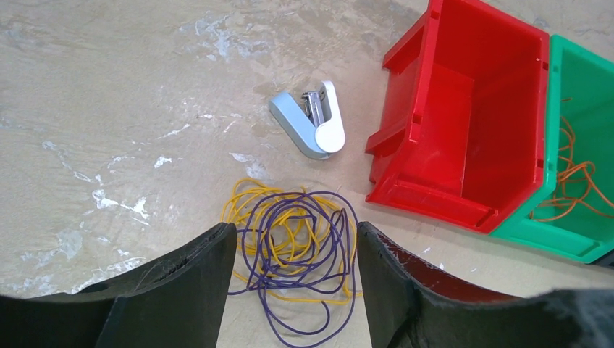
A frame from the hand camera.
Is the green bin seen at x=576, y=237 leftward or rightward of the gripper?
Right, as far as I can tell.
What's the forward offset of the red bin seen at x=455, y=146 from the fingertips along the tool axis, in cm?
15.5cm ahead.
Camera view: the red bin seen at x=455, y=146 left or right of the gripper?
The red bin seen at x=455, y=146? right.
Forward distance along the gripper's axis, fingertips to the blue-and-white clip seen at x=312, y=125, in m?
0.121m in the pointing direction.
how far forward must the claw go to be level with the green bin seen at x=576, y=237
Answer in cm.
Around 6.8cm to go.
